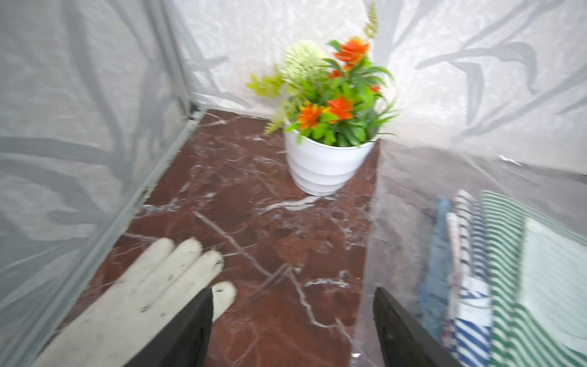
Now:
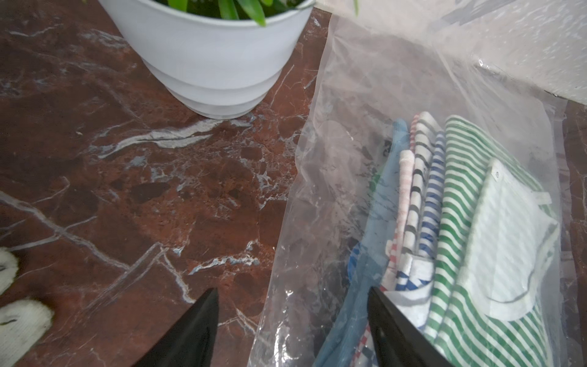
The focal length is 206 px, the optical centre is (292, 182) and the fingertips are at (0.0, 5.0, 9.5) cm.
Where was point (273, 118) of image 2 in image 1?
[350, 196]
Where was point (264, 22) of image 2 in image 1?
[359, 147]
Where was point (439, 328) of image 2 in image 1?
[508, 333]
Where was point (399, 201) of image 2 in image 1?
[450, 244]
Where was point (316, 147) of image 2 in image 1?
[382, 213]
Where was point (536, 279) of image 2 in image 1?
out of view
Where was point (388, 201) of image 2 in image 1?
[443, 247]
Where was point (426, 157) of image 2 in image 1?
[467, 217]
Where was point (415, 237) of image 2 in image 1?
[469, 267]
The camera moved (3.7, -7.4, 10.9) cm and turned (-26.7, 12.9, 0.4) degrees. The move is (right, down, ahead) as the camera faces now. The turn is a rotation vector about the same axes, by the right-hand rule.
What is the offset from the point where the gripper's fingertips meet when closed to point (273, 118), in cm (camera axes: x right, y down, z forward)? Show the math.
In image 1: (350, 196)
Lens distortion: small
Without the rotation = (350, 196) rotated by (26.7, -12.9, -0.4) degrees = (304, 96)
Shift in x = 304 - 273 = 31 px
Pixels from centre = 304 - 292 = 12 px
Depth = (focal length × move right - pixels from centre × move ahead) / shift = (206 × 3.7 - 12 × 10.9) / 31 = (762.2 - 130.8) / 31 = 631.4 / 31 = 20.4 cm
Right of the camera ≈ -1.9 cm
Down from the camera ≈ -5.9 cm
Offset = (right, down, depth) - fingertips = (-1.9, -5.9, 20.4) - (0.0, 5.0, 9.5) = (-1.9, -10.9, 10.9) cm
Would the fingertips close on that exact spot? no
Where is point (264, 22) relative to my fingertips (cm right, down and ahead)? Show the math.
In image 1: (359, 147)
Lens distortion: small
Without the rotation = (359, 147) rotated by (26.7, -12.9, -0.4) degrees = (318, 35)
Shift in x = 318 - 264 = 54 px
Pixels from centre = 318 - 292 = 26 px
Depth = (focal length × move right - pixels from centre × move ahead) / shift = (206 × 3.7 - 26 × 10.9) / 54 = (762.2 - 283.4) / 54 = 478.8 / 54 = 8.9 cm
Right of the camera ≈ -1.2 cm
Down from the camera ≈ -6.4 cm
Offset = (right, down, depth) - fingertips = (-1.2, -6.4, 8.9) - (0.0, 5.0, 9.5) = (-1.2, -11.4, -0.6) cm
Would the fingertips close on that exact spot? no
